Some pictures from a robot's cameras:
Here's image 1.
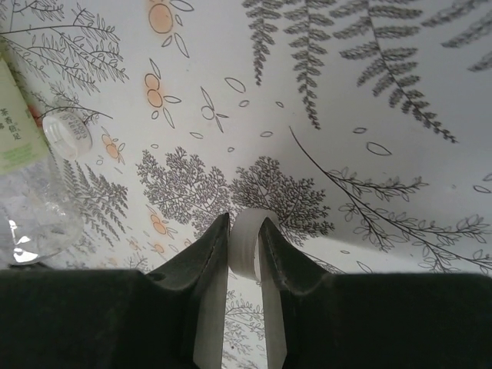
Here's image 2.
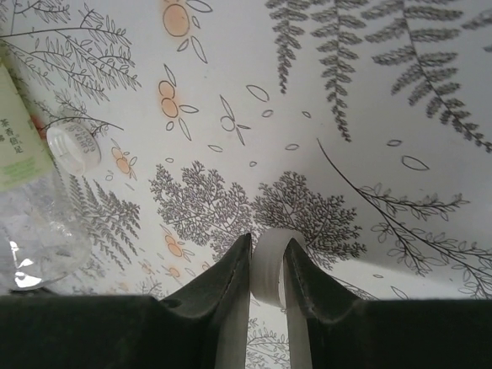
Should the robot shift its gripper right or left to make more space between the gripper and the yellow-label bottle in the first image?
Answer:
Right.
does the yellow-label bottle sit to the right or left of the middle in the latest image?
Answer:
Left.
